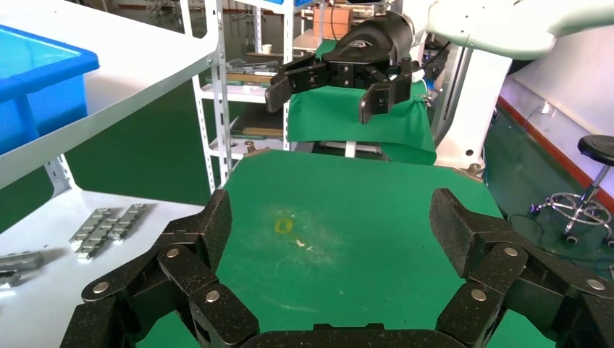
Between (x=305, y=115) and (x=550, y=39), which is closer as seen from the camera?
(x=550, y=39)

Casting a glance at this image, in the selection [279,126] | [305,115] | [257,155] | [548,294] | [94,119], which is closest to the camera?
[548,294]

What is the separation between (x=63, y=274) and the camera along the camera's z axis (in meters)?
0.556

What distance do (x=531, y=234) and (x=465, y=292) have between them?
2132mm

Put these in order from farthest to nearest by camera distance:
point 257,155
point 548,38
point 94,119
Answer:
point 257,155 → point 548,38 → point 94,119

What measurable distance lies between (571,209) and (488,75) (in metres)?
1.137

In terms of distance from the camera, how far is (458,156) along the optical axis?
171.3cm

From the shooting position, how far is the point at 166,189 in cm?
183.6

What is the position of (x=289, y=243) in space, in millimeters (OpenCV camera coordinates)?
(-32, 114, 547)

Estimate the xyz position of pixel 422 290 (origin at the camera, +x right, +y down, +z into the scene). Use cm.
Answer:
(17.8, 17.4, 48.6)

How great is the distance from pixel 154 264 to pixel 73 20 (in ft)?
1.896

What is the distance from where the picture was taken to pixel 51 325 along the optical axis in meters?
0.477

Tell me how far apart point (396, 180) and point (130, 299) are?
0.689m

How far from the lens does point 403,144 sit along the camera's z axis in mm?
1280

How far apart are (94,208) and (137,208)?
0.095m

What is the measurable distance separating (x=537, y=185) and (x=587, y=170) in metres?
0.387

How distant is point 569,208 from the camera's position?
72.52 inches

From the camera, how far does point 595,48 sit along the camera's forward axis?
91.41 inches

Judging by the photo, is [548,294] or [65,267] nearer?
[548,294]

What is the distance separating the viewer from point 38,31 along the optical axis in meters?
0.466

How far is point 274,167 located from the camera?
740 mm

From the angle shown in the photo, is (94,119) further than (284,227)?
No

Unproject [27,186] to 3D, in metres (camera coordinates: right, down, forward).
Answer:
(-1.627, 0.050, 1.809)
